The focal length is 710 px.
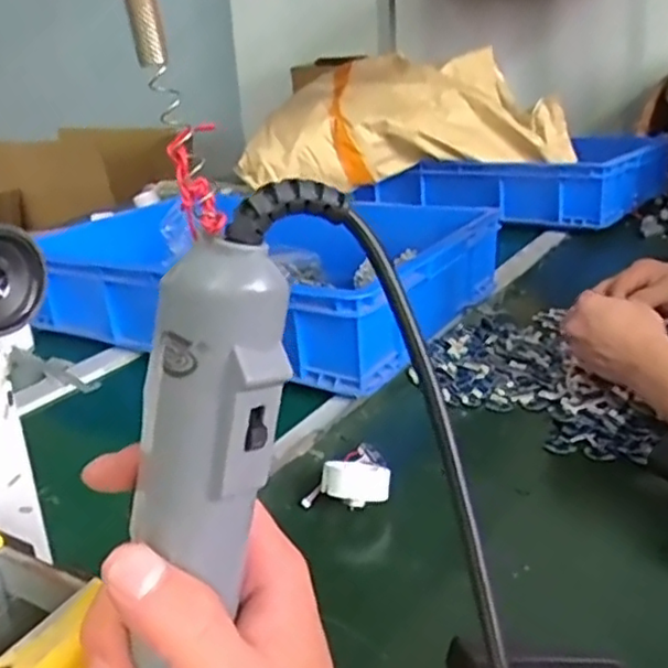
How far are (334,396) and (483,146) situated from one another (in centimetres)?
78.6

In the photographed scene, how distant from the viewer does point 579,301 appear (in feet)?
2.240

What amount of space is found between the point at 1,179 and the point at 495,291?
1972 mm

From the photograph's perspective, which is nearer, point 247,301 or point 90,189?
point 247,301

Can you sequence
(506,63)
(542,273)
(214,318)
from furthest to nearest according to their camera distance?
(506,63) → (542,273) → (214,318)

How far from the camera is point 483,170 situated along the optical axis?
1.340m

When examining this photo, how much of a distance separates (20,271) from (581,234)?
112.9 centimetres

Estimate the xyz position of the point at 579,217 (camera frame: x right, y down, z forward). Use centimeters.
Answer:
(43.7, -20.7, 127.3)

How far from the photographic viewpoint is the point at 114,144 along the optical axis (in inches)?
92.95

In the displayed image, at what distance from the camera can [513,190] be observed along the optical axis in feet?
4.357

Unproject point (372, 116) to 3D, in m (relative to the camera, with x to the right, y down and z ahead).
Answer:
(0.072, -0.414, 1.360)

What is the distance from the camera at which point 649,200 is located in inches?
59.30

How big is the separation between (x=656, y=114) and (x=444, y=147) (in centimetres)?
77.5

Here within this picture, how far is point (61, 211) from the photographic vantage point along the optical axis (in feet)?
8.024

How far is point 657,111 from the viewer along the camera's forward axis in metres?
1.793

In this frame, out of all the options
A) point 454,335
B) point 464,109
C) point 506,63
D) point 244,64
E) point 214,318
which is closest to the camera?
point 214,318

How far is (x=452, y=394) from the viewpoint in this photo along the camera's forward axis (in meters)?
0.750

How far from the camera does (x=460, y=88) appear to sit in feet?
4.631

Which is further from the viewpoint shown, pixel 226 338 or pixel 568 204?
pixel 568 204

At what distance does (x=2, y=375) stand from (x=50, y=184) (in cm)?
223.2

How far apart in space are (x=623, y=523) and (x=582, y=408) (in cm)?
14.9

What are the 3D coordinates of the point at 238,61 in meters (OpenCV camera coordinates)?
(-0.367, -1.051, 2.755)

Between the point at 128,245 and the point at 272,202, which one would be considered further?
the point at 128,245
